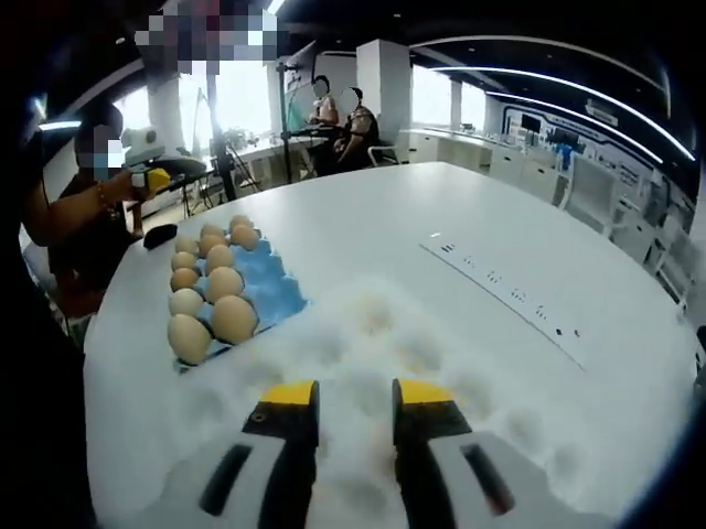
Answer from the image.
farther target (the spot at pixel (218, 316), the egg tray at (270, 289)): The egg tray at (270, 289).
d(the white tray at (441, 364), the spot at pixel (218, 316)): 17.7 centimetres.
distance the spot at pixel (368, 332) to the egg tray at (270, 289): 11.6 centimetres.
